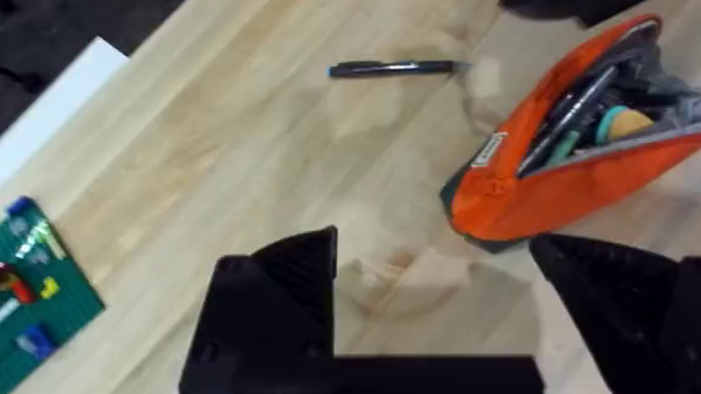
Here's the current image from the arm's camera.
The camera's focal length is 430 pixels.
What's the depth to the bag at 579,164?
Roughly 32.7 centimeters.

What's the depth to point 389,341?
Roughly 38.4 centimeters.

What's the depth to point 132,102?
Roughly 48.6 centimeters.

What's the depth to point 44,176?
Roughly 46.9 centimeters.

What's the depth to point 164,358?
Roughly 39.8 centimeters.

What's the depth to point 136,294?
Roughly 41.9 centimeters.

